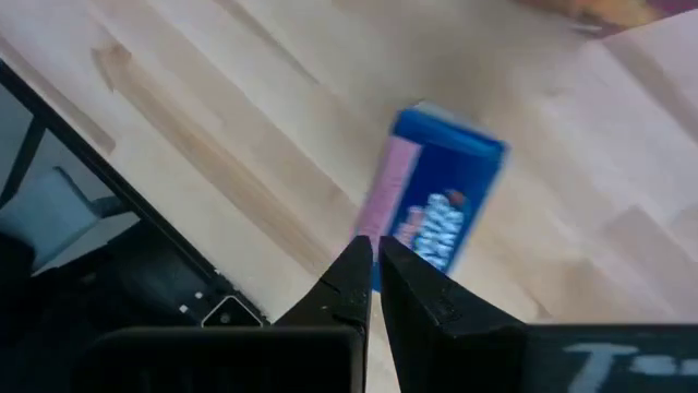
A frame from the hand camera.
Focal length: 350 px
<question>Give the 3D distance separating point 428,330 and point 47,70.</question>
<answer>38.9 centimeters</answer>
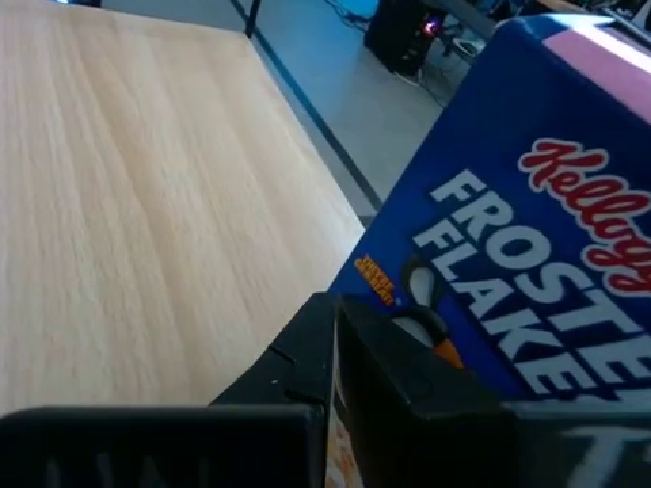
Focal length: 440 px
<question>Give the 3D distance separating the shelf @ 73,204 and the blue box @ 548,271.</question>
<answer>16.4 centimeters</answer>
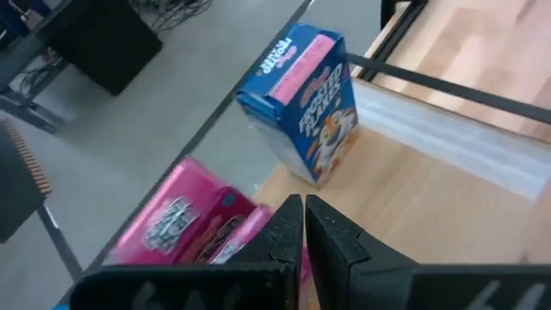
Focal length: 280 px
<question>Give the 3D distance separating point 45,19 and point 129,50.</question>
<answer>52.5 centimeters</answer>
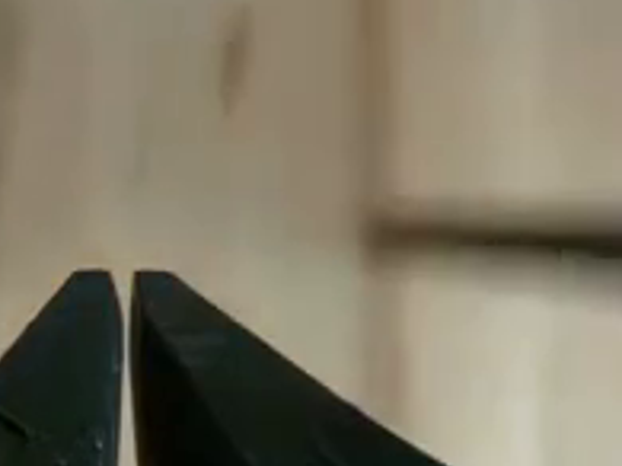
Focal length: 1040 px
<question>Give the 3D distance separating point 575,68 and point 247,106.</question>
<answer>10.1 centimeters</answer>
